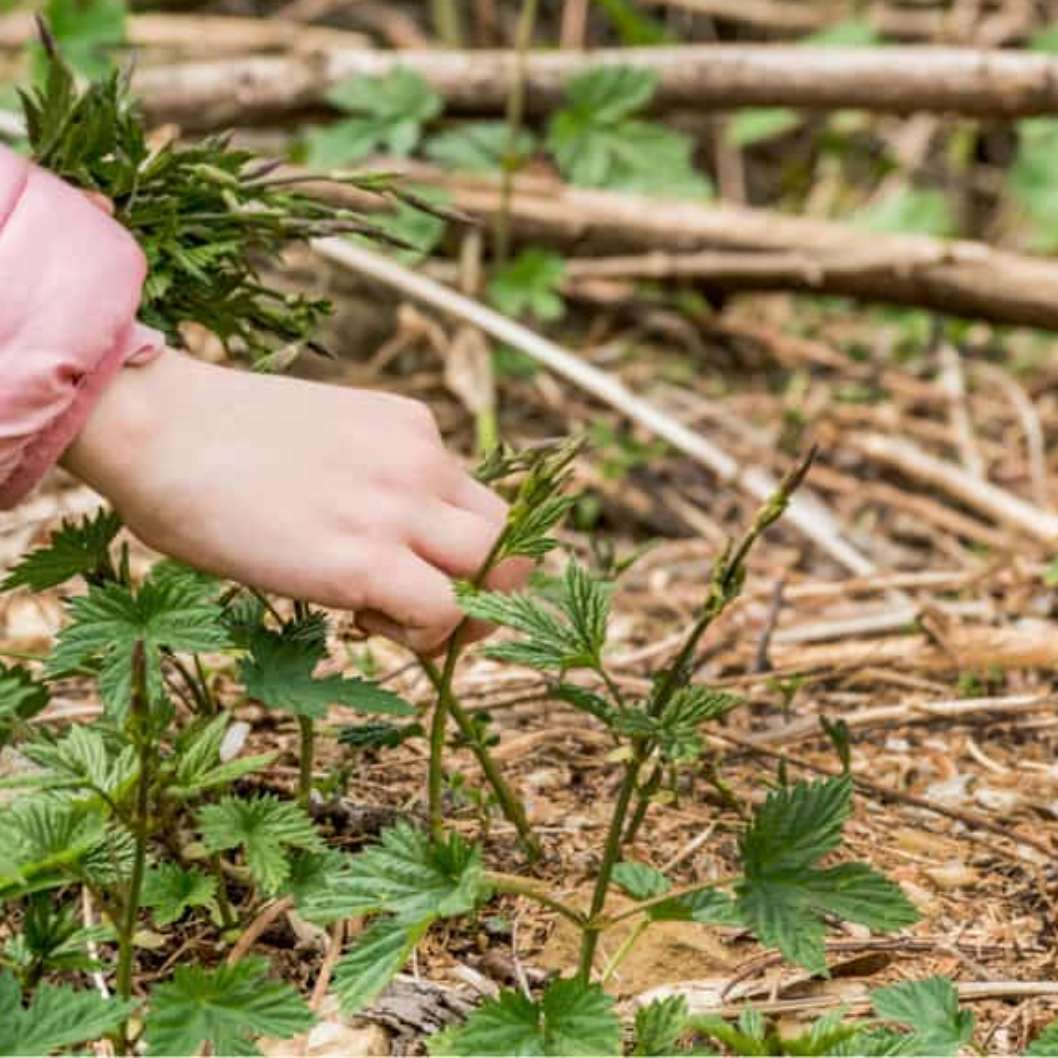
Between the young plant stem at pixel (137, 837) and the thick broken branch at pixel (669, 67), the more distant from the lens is the thick broken branch.
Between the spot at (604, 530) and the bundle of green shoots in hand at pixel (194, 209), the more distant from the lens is the spot at (604, 530).
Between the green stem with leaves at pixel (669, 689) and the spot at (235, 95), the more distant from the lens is the spot at (235, 95).
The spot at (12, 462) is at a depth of 0.928 m.
